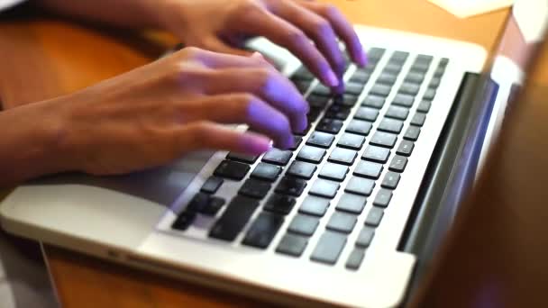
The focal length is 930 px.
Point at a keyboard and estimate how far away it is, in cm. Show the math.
Position in the image: (323, 167)
Edge pixels: (217, 242), (447, 64)
Size in pixels = √((447 - 217)² + (242 - 64)²) = 291 px
Actual size ≈ 22.8 cm
Distance from the camera = focal length × actual size / size in pixels = 930 × 22.8 / 291 = 72.9 cm
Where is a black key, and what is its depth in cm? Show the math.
Position in the image: (233, 218)
Edge pixels: (215, 238), (251, 199)
Size in pixels = √((251 - 215)² + (238 - 199)²) = 53 px
Actual size ≈ 3.9 cm
Distance from the camera = focal length × actual size / size in pixels = 930 × 3.9 / 53 = 68.4 cm
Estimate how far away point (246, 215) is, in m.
0.691
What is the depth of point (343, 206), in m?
0.693
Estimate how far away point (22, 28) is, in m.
0.975
